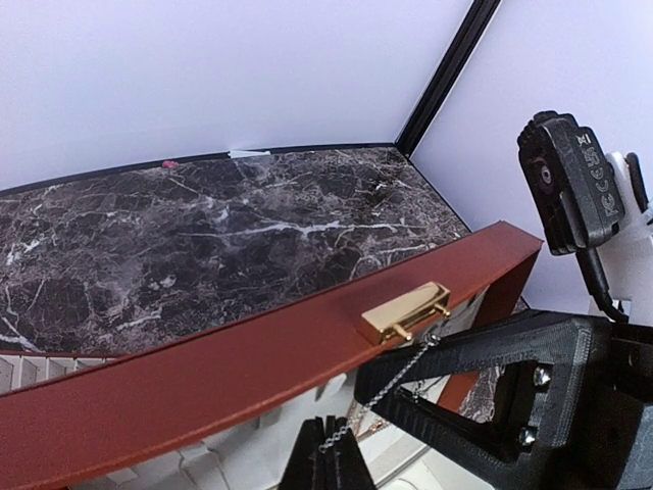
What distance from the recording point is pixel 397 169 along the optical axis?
0.578 m

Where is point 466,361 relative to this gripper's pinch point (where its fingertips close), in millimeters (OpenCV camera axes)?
(46, -16, 11)

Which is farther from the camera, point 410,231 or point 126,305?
point 410,231

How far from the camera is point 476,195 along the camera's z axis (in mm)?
598

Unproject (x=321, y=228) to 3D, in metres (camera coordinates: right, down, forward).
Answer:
(0.005, -0.022, 0.427)

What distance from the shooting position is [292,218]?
1.380 ft

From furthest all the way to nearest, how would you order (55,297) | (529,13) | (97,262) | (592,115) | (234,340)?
1. (529,13)
2. (592,115)
3. (97,262)
4. (55,297)
5. (234,340)

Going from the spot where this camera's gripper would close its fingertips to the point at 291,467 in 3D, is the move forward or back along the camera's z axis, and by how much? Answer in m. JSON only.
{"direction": "back", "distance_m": 0.026}

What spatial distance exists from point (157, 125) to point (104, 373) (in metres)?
0.390

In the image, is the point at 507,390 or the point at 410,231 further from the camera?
the point at 410,231

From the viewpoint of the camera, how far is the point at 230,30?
34.4 centimetres

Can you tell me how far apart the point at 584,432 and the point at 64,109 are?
48.2 cm

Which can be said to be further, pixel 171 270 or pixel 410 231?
pixel 410 231

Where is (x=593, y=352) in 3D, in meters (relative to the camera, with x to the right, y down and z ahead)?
(0.087, 0.033, 0.083)

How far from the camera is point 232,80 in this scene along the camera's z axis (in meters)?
0.400

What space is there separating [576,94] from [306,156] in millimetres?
438

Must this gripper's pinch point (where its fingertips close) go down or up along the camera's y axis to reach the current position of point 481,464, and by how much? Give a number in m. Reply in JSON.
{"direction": "down", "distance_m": 0.019}

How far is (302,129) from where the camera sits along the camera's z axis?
1.740 feet

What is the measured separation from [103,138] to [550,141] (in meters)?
0.440

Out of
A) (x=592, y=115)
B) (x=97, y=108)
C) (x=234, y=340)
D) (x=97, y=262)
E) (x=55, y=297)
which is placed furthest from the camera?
(x=592, y=115)

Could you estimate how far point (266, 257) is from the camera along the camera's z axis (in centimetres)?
37.1

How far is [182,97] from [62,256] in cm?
23.2

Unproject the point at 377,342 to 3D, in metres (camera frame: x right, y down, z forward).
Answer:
(0.018, 0.029, 0.100)

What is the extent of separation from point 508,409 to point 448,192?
0.600 metres

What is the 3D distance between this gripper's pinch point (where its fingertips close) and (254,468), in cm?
8.6

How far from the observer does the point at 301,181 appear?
47.3 cm

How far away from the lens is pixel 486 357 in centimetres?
10.0
